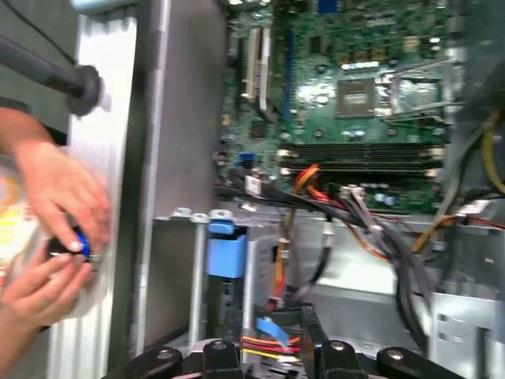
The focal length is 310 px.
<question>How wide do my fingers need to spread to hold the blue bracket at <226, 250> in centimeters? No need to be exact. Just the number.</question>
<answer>3</answer>
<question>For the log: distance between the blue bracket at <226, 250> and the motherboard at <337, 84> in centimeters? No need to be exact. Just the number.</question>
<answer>23</answer>
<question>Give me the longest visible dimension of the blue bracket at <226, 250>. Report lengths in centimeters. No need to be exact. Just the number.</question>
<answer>4</answer>
